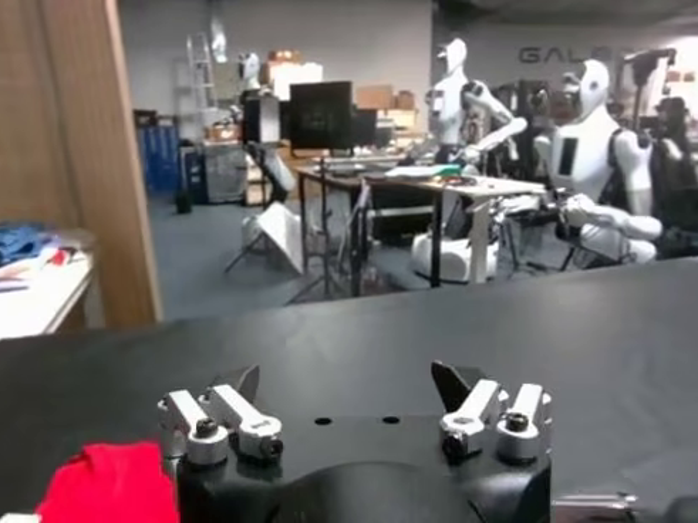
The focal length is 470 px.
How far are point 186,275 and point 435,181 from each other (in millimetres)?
2182

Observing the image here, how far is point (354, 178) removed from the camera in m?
2.505

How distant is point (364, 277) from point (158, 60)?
573.8 centimetres

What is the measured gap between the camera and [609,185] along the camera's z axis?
201.8cm

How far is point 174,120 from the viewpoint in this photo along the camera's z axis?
717.2cm

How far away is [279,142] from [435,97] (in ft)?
3.466

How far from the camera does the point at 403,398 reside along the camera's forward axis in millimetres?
474

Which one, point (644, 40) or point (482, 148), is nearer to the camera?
point (482, 148)

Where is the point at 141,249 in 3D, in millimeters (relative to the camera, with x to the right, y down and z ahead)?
(-464, -27, 1021)

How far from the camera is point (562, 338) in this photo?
1.978 feet

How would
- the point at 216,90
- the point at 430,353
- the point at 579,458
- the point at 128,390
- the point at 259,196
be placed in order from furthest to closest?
1. the point at 216,90
2. the point at 259,196
3. the point at 430,353
4. the point at 128,390
5. the point at 579,458

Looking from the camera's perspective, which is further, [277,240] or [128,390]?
[277,240]

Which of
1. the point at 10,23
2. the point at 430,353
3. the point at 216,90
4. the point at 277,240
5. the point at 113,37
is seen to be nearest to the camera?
the point at 430,353

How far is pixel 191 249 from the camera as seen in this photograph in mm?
4084

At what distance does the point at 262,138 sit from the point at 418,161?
109.6 centimetres

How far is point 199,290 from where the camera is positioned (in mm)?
3100

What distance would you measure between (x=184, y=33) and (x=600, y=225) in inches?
269.56

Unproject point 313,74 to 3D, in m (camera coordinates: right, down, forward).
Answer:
(-0.533, -2.748, 6.868)

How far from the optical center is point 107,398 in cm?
47.1

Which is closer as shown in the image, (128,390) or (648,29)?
(128,390)

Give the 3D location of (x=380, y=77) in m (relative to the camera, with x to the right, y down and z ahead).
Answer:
(0.457, -2.743, 7.002)

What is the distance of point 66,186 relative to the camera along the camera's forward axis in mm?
1275

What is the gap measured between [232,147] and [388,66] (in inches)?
105.44
